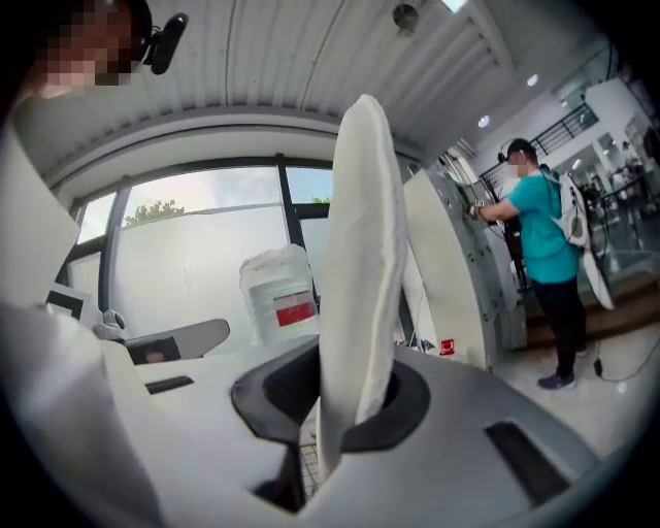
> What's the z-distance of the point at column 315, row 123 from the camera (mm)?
Its depth is about 1172 mm.
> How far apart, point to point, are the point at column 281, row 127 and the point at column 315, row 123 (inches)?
~13 in
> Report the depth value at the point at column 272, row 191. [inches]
Somewhere near 51 in.
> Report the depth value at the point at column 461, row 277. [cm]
90 cm, roughly.
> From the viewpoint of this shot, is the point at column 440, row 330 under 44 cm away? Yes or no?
no
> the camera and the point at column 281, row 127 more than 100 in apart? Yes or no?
no
